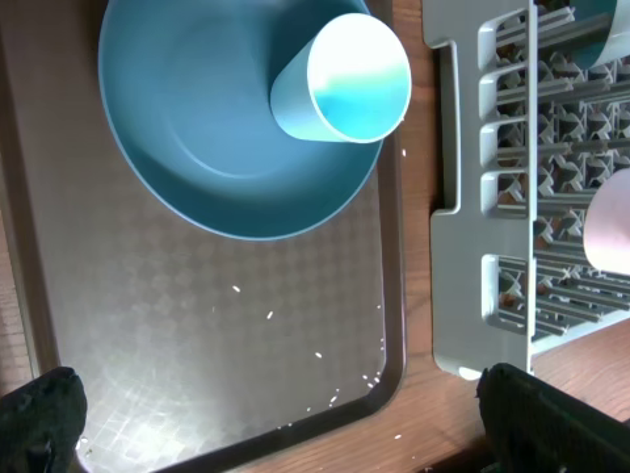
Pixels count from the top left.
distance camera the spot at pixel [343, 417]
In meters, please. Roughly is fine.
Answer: 0.39
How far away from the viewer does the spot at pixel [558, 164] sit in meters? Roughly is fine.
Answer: 0.51
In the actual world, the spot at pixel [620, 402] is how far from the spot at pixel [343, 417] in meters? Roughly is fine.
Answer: 0.49
